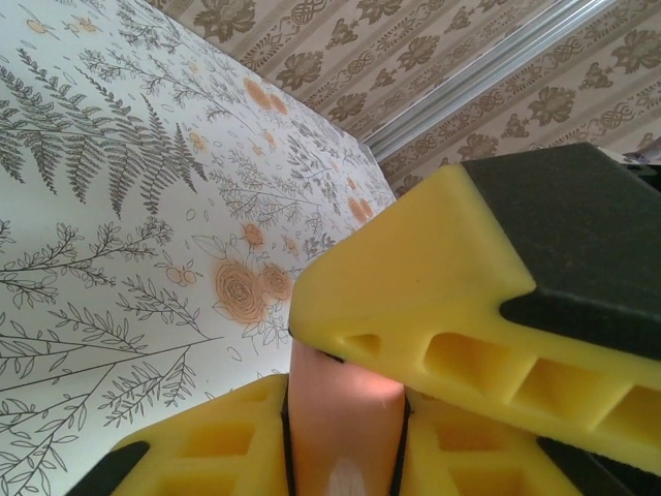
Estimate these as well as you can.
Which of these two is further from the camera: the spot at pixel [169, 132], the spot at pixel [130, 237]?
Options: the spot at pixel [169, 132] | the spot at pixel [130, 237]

the spot at pixel [169, 132]

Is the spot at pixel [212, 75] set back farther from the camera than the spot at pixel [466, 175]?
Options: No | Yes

Yes

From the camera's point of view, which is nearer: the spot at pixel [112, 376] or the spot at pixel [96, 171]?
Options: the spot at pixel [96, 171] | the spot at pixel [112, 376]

the spot at pixel [112, 376]

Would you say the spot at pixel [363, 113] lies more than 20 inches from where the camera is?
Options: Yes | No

Yes

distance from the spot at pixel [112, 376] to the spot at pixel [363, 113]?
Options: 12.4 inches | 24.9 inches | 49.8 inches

24.9 inches

